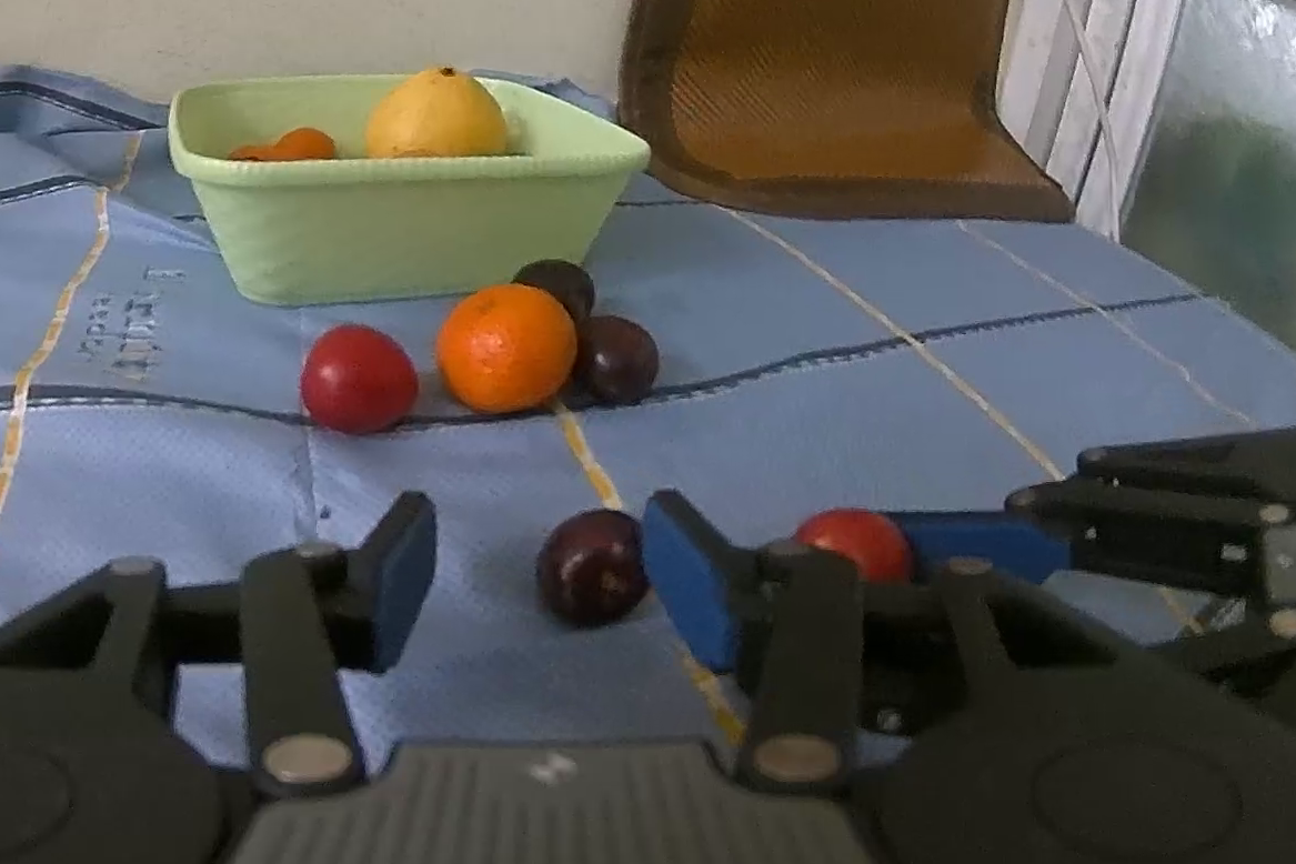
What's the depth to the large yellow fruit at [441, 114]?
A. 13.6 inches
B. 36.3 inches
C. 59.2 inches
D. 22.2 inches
A. 13.6 inches
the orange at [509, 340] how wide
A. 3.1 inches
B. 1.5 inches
B. 1.5 inches
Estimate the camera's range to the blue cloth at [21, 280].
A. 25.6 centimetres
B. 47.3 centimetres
A. 25.6 centimetres
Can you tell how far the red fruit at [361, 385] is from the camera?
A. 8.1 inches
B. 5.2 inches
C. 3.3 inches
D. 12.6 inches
A. 8.1 inches
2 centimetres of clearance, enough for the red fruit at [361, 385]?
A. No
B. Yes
A. No
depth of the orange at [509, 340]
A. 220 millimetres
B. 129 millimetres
A. 220 millimetres
